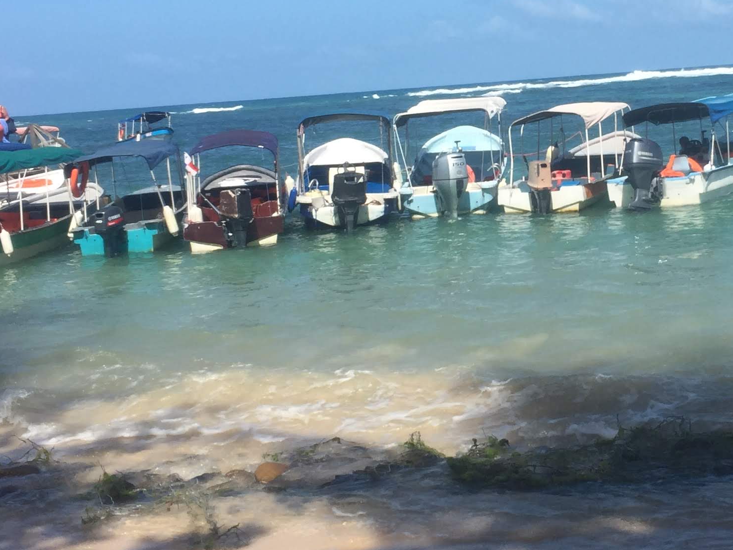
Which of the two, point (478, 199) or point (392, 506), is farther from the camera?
point (478, 199)

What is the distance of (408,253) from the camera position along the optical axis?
22.4m

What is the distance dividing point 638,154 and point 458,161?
466 centimetres

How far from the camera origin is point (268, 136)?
26630 millimetres

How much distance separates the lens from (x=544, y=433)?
384 inches

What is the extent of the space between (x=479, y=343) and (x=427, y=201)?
13898 millimetres

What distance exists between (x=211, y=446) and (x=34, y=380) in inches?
165

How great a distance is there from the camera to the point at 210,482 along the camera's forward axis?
9.07 meters

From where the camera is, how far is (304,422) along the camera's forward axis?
1088cm

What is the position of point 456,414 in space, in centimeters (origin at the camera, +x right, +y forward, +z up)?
(92, 1063, -138)

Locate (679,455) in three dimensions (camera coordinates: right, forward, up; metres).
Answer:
(2.50, 8.31, -1.45)

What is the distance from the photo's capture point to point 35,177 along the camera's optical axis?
30.8 m

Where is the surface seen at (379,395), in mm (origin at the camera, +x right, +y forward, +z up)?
(169, 11638, -1282)

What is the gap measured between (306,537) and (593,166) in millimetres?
21075

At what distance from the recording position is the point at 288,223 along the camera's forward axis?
1082 inches

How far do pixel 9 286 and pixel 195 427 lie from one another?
501 inches

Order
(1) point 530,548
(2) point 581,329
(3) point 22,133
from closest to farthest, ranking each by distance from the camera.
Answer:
(1) point 530,548
(2) point 581,329
(3) point 22,133

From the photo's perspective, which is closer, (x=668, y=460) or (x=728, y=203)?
(x=668, y=460)

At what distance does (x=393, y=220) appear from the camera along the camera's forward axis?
88.8ft

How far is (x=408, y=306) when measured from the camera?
16483 mm

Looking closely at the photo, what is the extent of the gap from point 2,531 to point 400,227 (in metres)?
18.5

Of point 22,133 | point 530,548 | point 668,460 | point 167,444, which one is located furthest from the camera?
point 22,133

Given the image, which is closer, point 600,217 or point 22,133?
point 600,217
